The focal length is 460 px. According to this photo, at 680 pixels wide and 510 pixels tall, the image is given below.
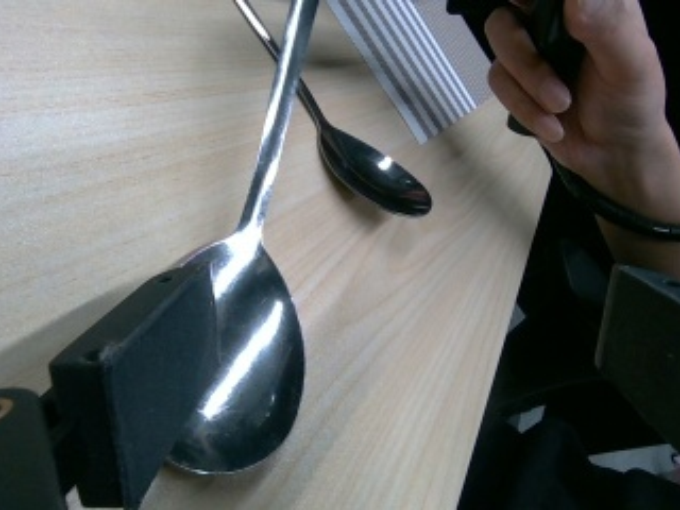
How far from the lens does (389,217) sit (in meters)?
0.19

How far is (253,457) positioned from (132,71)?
10.2cm

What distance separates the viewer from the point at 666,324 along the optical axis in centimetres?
7.2

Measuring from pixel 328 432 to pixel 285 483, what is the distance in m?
0.02

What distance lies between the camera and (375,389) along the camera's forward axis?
0.14 m

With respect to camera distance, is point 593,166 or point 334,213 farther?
point 593,166

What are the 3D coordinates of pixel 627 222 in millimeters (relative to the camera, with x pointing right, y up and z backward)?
(170, 19, -261)

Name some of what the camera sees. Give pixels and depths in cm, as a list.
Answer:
- spoon (241, 351): 9.8 cm

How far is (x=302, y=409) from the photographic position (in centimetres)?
11.4

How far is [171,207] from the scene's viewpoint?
115 mm

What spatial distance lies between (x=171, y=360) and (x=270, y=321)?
0.04 meters

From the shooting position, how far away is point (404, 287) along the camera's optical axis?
17.3cm

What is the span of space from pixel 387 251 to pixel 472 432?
73mm

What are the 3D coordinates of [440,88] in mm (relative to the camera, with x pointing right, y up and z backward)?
(70, 115, -315)

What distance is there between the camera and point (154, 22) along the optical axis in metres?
0.14

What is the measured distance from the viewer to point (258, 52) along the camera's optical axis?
0.17m

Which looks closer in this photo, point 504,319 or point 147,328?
point 147,328

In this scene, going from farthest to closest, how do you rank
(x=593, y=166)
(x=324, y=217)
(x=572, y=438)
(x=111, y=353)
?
(x=572, y=438) > (x=593, y=166) > (x=324, y=217) > (x=111, y=353)
